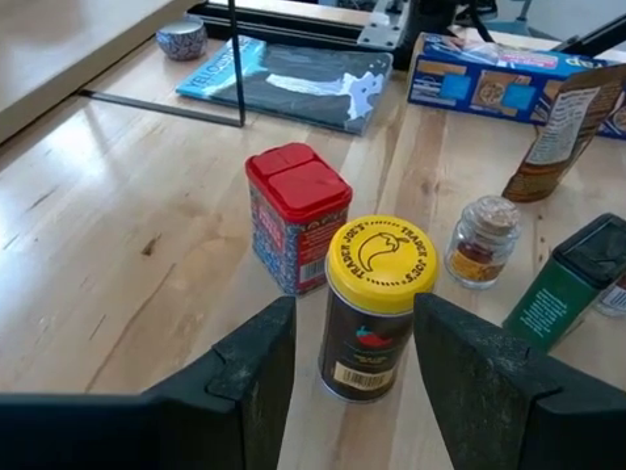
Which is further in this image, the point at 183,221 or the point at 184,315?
the point at 183,221

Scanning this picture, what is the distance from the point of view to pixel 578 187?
15.59 inches

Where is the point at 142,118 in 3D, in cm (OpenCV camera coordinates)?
(-17.9, -12.2, 44.6)

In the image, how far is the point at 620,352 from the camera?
27.8cm

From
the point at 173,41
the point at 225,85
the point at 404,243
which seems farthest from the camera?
the point at 173,41

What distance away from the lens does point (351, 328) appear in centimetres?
19.5

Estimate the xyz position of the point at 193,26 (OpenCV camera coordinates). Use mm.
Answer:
(-151, -264, 537)

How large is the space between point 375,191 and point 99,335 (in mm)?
246

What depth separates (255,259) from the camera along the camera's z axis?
0.321 m

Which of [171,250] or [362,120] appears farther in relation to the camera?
[362,120]

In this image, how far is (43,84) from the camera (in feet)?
0.667

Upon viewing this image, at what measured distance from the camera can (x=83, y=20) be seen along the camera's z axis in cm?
25.5

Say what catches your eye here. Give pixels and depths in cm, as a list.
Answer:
- yellow lid (382, 254): 18.5 cm

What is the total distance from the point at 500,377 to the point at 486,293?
0.262 meters

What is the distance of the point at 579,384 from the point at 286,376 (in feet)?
0.171

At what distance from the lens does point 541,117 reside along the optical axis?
0.459 metres

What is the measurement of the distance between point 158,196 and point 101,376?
16.2cm

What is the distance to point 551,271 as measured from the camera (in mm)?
235
